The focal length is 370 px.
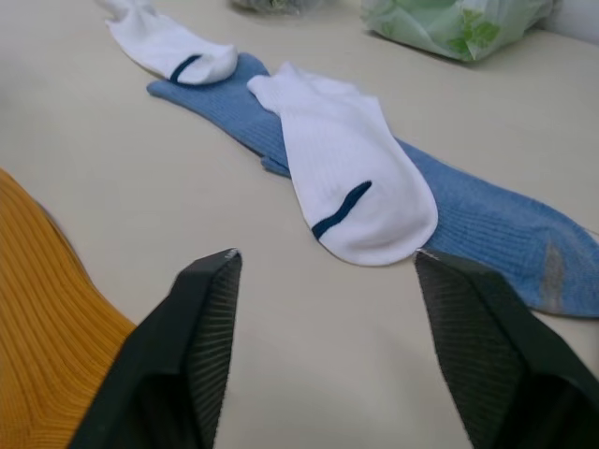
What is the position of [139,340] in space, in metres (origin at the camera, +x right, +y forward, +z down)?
(-0.029, 0.065, 0.021)

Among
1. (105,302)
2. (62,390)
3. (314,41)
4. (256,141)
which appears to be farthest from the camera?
(314,41)

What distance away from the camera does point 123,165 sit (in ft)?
0.745

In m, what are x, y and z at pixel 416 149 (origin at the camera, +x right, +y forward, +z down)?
(0.082, 0.256, -0.053)

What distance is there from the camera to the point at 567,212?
0.227 m

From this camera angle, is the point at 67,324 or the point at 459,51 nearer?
the point at 67,324

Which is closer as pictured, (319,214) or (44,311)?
(44,311)

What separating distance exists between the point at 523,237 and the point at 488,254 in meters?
0.023

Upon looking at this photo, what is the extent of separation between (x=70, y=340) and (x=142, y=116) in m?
0.181

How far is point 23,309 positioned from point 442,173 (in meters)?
0.228

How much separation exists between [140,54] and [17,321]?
0.906ft

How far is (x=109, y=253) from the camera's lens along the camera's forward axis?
0.181 meters

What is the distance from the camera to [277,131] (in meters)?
0.249

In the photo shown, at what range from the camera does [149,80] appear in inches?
12.12

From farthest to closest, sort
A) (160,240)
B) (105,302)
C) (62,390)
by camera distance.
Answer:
(160,240) → (105,302) → (62,390)

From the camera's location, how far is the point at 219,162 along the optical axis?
0.238 meters

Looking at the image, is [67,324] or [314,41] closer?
[67,324]

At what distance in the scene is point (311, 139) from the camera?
0.760ft

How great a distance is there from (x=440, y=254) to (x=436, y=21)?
0.369 m

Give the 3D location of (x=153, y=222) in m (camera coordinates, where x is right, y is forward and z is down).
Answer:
(-0.078, 0.197, -0.001)

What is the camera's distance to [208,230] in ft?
0.641

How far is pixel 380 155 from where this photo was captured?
8.61 inches

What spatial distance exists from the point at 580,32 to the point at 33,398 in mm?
654
